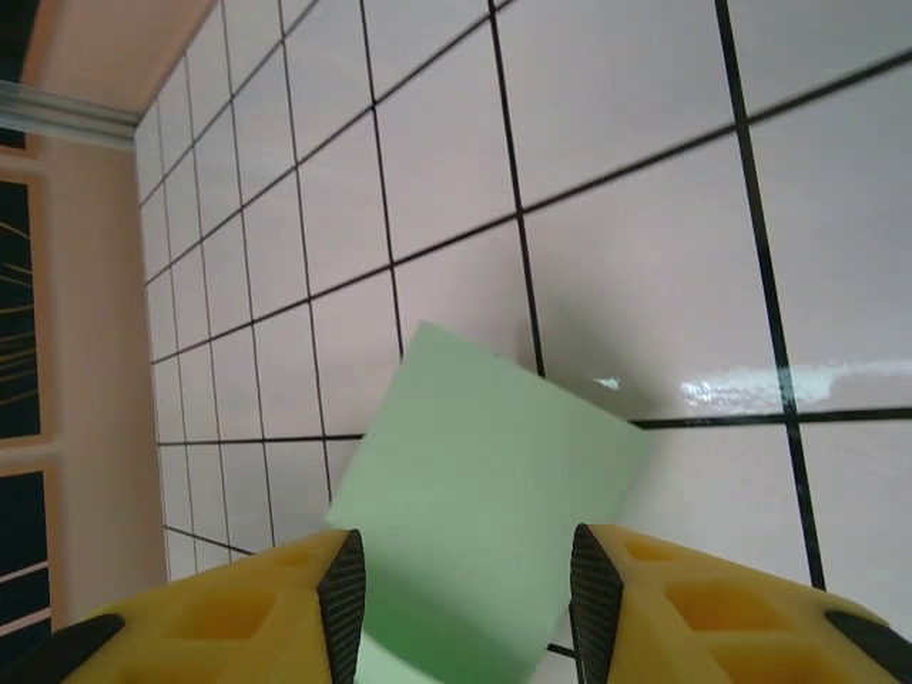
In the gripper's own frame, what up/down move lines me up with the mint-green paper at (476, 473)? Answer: down by 0.055 metres
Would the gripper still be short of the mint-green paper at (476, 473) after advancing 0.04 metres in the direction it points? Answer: yes
